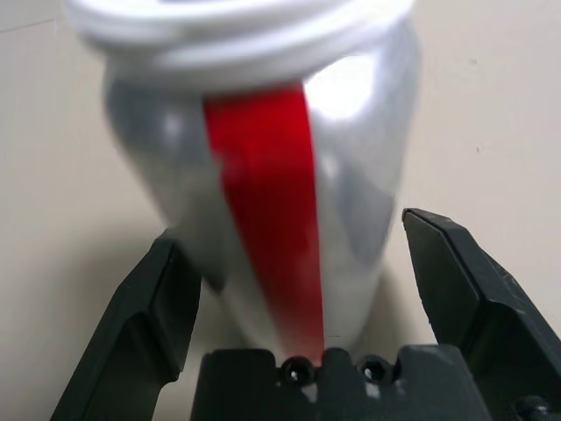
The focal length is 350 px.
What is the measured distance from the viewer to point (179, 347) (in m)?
0.089

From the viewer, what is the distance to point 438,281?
0.316 ft

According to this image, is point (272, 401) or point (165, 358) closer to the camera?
point (272, 401)

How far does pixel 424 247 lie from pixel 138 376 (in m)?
0.086

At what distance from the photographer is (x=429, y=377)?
0.197ft

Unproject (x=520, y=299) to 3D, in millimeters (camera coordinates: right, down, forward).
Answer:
(52, 19, 75)

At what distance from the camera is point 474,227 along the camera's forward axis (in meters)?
0.147

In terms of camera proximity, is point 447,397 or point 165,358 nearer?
point 447,397

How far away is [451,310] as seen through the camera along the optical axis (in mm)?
88

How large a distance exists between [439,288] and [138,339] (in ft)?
0.259

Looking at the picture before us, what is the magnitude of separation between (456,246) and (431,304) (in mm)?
20

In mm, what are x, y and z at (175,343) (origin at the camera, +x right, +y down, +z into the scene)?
(-27, 33, 87)

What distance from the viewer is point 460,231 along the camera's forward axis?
0.096m

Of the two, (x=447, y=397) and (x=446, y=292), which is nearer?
(x=447, y=397)

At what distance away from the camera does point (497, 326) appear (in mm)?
75

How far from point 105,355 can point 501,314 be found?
0.272 feet

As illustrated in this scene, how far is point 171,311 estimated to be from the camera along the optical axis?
8.8cm

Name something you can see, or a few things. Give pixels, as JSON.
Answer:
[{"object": "bottle", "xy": [264, 175]}]
